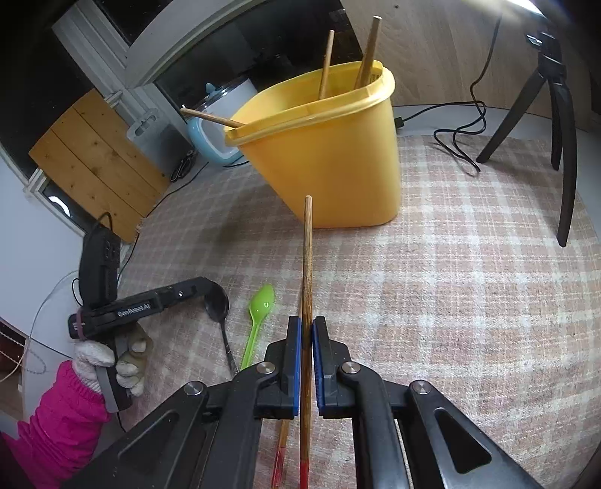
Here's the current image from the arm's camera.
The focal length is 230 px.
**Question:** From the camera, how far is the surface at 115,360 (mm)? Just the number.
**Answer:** 173

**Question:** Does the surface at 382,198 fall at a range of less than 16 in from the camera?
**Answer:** yes

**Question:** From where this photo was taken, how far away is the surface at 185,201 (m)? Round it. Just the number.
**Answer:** 0.46

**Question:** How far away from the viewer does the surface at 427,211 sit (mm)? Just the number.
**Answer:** 211

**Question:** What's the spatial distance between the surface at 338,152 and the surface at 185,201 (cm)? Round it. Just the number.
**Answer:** 43

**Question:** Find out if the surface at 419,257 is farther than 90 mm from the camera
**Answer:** yes

